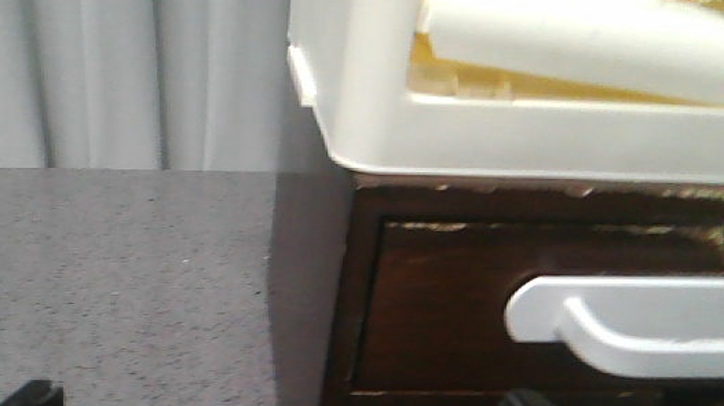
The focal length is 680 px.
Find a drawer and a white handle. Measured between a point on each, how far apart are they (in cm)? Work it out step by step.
Drawer: pixel (446, 277), depth ≈ 26.4 cm
White handle: pixel (628, 325), depth ≈ 27.2 cm
Gap in the image plane ≈ 7.6 cm
Depth gap = 27.2 - 26.4 = 0.8 cm
Straight-line distance = √(gap in the image plane² + depth gap²) = √(7.6² + 0.8²) = 7.6 cm
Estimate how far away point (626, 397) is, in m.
0.300
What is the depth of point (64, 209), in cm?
65.7
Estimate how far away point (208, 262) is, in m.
0.592
